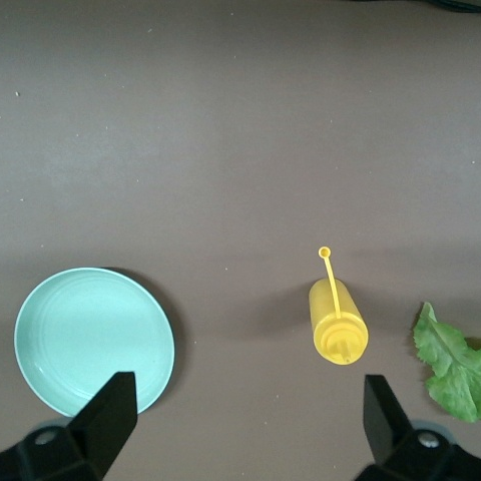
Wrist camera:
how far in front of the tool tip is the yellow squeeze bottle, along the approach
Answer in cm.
15.9 cm
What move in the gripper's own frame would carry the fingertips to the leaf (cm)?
Right 25.4 cm, down 15.0 cm, forward 28.9 cm
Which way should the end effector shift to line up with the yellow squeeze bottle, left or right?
Right
